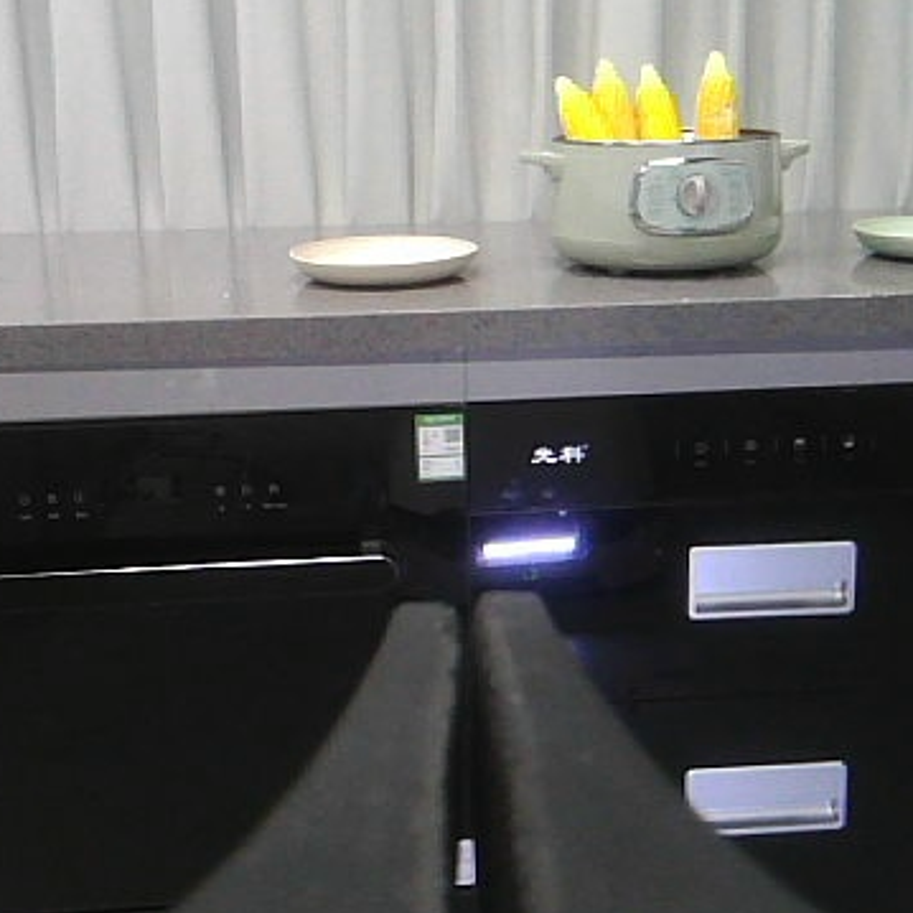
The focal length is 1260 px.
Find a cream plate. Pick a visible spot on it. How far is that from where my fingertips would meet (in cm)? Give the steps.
Where the fingertips would meet: pixel (466, 679), depth ≈ 12.0 cm
Cream plate: pixel (420, 265), depth ≈ 120.7 cm
Forward = object depth − fingertip depth = 120.7 − 12.0 = 108.7 cm
Right of the fingertips ≈ -4.2 cm
Down from the fingertips ≈ -12.5 cm
Total distance = √(forward² + right² + down²) = √(108.7² + (-4.2)² + (-12.5)²) = 109.5 cm
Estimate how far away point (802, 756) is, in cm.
125.2
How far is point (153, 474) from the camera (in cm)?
113.2
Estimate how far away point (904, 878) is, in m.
1.29
